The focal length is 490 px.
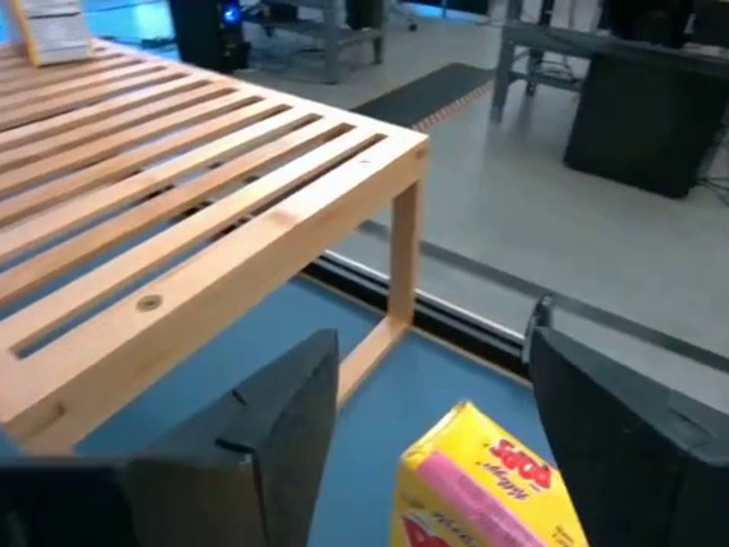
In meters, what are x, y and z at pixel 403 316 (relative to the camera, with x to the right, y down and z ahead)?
(0.031, 0.034, 0.389)

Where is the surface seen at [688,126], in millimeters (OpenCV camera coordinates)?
(1441, -651, 2091)

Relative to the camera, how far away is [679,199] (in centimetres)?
223.5

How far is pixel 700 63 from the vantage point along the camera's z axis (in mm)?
1966

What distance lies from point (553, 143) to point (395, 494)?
9.063ft

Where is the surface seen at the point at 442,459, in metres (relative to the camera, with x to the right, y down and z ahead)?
(0.031, 0.073, 0.193)

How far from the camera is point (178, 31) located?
312.4 centimetres

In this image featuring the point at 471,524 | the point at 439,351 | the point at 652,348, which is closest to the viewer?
the point at 471,524

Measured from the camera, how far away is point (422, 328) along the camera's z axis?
0.396 m

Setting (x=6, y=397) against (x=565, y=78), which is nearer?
(x=6, y=397)

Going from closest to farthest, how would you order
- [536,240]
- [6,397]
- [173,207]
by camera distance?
[6,397] → [173,207] → [536,240]

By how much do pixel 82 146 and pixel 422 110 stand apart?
2.829m

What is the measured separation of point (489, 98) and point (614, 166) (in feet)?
3.435

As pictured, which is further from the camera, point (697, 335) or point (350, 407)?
point (697, 335)

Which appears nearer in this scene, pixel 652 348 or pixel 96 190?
pixel 96 190

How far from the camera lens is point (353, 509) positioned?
0.284m

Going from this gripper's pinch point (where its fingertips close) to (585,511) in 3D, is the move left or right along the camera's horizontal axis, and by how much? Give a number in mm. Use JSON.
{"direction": "right", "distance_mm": 20}

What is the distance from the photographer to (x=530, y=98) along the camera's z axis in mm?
3138

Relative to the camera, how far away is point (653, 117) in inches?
85.03

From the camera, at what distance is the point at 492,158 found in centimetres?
248.8

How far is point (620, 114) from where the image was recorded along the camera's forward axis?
224.3 cm

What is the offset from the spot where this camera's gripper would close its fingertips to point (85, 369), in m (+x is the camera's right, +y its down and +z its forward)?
(-0.098, 0.010, 0.040)

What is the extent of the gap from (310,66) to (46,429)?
3486 millimetres

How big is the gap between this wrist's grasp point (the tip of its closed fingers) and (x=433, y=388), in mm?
251

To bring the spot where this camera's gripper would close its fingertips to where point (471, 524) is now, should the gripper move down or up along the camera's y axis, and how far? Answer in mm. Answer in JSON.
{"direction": "down", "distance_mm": 73}

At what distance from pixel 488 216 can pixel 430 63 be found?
6.242ft

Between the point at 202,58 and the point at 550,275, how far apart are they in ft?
8.369
